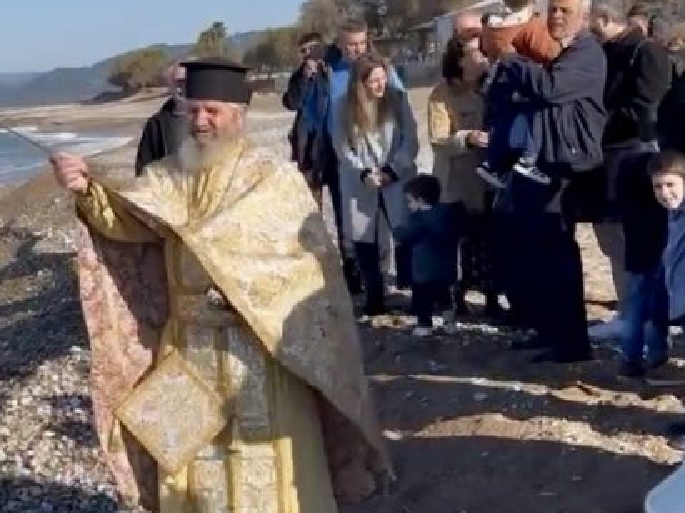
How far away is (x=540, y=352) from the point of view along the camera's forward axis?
284 inches

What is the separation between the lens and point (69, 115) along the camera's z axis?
76.1 metres

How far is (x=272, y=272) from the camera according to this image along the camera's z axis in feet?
15.4

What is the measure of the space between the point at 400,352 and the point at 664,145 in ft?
7.40

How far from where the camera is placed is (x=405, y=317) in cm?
862

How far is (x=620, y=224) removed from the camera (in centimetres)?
709

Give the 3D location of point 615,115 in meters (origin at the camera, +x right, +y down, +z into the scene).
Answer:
(1.30, -0.68, 6.91)

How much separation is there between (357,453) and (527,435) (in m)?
1.40

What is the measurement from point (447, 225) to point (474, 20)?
118 cm

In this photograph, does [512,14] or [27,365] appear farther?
[27,365]

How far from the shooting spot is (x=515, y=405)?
6610 millimetres

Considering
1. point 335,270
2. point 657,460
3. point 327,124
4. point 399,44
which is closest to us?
point 335,270

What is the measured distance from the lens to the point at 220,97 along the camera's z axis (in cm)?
477

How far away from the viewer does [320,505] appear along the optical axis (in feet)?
15.9

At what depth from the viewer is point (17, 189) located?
88.7 ft

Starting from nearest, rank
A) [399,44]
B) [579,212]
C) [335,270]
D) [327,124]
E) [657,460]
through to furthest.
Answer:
[335,270] < [657,460] < [579,212] < [327,124] < [399,44]

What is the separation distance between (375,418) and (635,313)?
2113mm

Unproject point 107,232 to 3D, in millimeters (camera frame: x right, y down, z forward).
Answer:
(-828, -85, 4870)

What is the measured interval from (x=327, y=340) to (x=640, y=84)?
2739 millimetres

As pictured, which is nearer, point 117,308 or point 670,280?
point 117,308

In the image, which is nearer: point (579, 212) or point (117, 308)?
point (117, 308)

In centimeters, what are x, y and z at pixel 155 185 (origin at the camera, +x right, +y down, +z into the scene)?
(-65, -25, 480)

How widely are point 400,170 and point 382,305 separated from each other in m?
0.91
